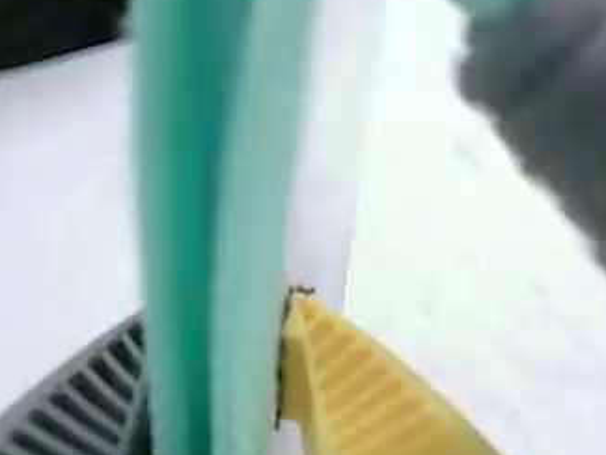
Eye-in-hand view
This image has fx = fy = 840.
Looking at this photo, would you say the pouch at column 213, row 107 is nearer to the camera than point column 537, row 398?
Yes.
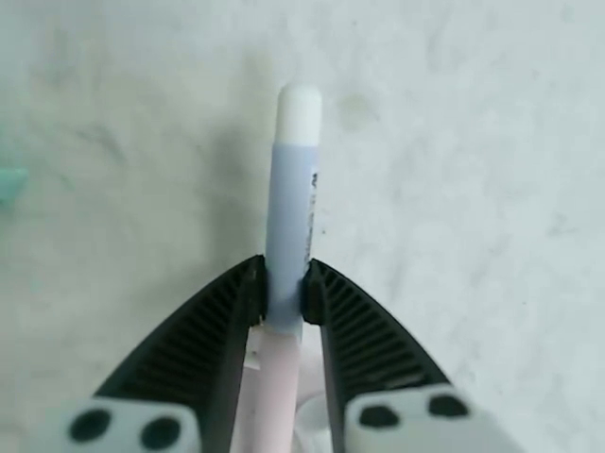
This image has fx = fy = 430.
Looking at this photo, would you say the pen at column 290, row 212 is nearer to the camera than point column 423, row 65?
Yes.
